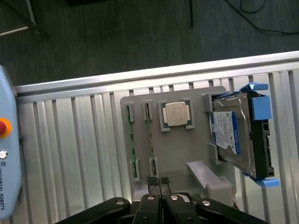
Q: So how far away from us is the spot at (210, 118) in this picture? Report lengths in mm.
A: 343 mm
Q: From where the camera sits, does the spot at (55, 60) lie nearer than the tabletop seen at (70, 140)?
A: no
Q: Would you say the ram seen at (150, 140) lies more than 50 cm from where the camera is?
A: no
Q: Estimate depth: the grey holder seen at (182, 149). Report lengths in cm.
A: 35.8 cm
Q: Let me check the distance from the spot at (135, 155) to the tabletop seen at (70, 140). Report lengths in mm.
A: 134 mm
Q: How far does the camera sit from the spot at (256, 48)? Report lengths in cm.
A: 121.8 cm
